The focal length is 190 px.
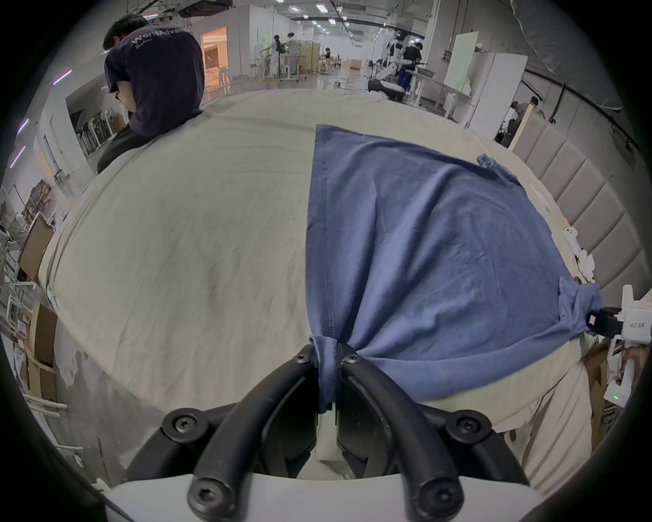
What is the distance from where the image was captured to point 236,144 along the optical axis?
0.31 metres

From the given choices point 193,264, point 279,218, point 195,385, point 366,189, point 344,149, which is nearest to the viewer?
point 195,385

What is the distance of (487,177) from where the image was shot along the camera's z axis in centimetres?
34.9

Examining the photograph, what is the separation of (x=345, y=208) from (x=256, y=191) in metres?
0.12

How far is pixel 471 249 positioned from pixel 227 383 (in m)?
0.30

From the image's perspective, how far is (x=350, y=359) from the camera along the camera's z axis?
0.282ft

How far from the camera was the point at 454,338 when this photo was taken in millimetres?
147

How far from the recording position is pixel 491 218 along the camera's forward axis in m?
0.26

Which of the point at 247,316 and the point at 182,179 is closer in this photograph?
the point at 247,316

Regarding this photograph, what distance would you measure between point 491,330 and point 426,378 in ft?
0.33

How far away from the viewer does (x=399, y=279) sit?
0.17 meters

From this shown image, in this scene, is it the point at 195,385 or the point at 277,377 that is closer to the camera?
the point at 277,377

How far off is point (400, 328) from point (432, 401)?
0.07m

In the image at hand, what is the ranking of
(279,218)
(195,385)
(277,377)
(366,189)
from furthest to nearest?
(366,189) → (279,218) → (195,385) → (277,377)

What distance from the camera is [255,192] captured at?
0.23 meters

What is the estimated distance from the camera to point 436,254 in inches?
7.78

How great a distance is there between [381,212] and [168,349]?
26.6cm

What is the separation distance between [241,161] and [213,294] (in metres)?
0.23

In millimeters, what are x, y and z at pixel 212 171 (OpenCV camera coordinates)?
(-184, -146, 257)

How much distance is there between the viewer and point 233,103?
21.14 inches

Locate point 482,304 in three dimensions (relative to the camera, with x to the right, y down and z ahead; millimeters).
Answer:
(175, 48, 169)

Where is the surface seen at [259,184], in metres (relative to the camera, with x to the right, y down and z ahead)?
(-0.091, -0.105, 0.240)

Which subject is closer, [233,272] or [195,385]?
[195,385]
